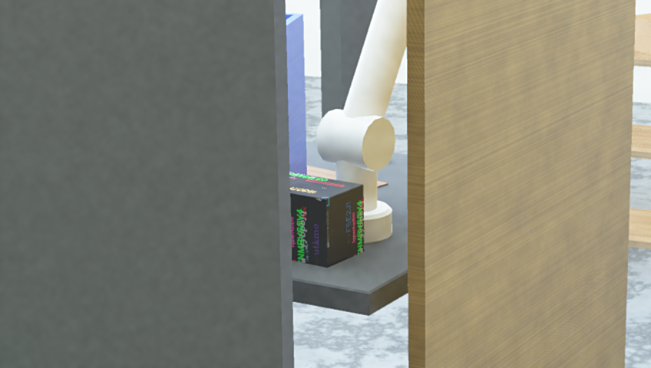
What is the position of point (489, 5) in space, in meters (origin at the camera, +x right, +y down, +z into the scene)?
(0.170, -0.186, 1.755)

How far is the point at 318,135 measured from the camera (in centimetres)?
191.9

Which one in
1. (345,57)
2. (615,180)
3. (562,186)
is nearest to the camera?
(562,186)

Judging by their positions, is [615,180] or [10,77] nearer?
[10,77]

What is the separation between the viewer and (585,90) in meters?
2.004

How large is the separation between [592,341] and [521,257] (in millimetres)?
272

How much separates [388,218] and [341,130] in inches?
4.60

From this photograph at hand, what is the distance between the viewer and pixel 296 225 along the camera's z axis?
1851 mm

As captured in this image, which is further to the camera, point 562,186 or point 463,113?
point 562,186

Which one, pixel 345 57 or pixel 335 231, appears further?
pixel 345 57

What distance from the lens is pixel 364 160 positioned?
1.886 metres

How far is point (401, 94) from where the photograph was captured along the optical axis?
5773 millimetres

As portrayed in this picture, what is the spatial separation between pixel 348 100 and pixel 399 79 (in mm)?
4056

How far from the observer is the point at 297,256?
6.104 ft

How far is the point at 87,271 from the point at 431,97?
0.391 m

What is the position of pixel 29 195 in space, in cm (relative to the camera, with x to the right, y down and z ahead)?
(-30.4, 1.2, 173.2)

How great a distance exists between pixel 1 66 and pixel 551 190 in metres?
0.651

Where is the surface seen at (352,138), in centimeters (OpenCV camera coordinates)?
(3.0, -5.1, 188.7)

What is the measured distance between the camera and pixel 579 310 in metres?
2.073

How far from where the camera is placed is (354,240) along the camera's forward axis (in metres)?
1.874

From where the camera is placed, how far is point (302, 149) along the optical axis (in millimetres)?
2145

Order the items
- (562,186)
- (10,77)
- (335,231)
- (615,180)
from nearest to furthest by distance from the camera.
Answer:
(10,77)
(335,231)
(562,186)
(615,180)

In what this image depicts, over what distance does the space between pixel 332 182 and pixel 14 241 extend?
0.361 meters
